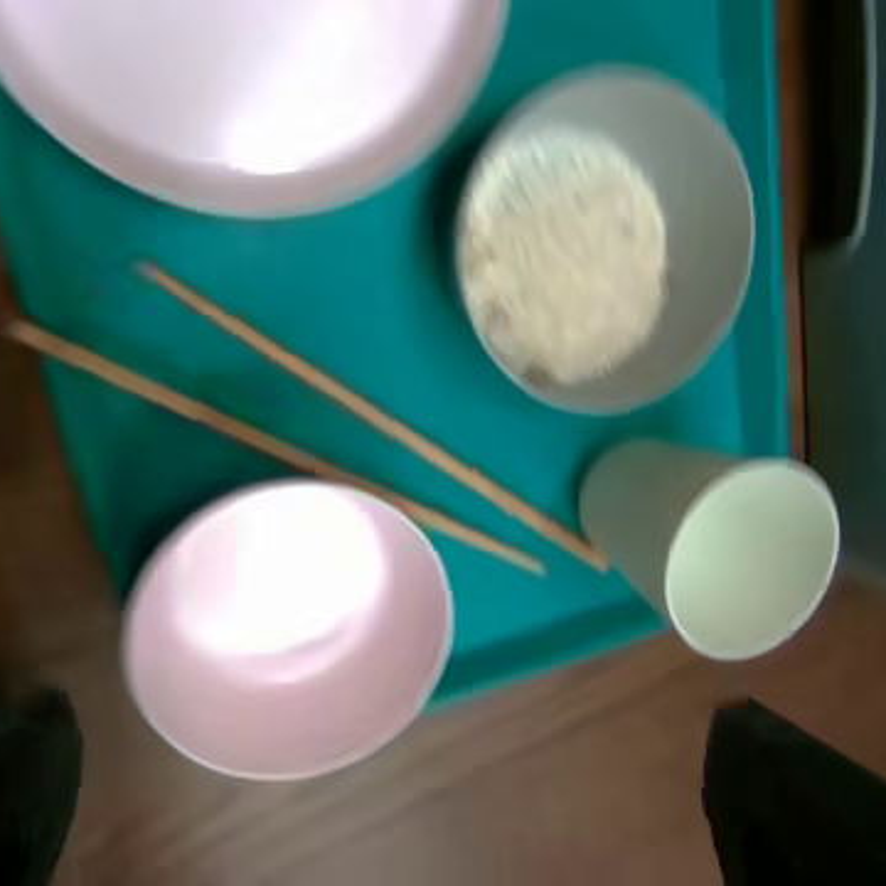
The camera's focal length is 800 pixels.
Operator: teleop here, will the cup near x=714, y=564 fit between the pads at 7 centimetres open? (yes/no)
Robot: no
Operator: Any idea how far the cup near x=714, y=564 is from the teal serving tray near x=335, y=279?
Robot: 18.6 centimetres or so.
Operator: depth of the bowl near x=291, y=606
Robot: About 33.5 centimetres from the camera.
